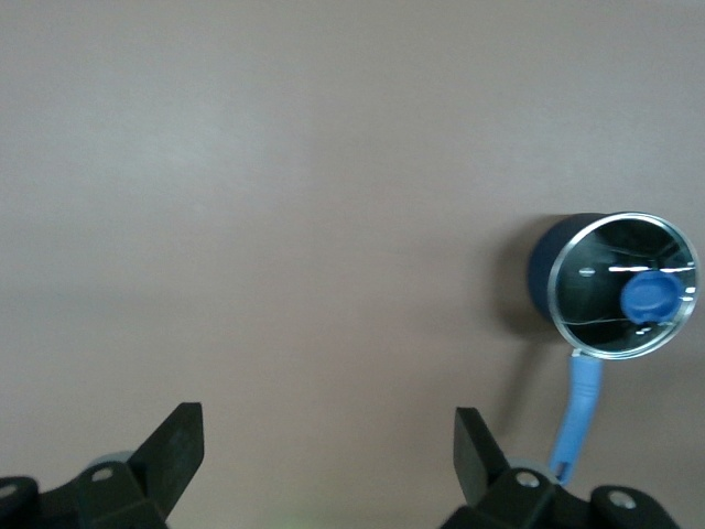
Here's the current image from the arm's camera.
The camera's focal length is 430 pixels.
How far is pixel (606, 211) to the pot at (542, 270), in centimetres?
13.4
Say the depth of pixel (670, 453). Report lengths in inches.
24.0
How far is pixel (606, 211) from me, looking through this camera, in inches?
21.7
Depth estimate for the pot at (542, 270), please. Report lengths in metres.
0.512
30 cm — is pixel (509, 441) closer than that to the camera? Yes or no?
No
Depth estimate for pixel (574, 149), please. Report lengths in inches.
21.2
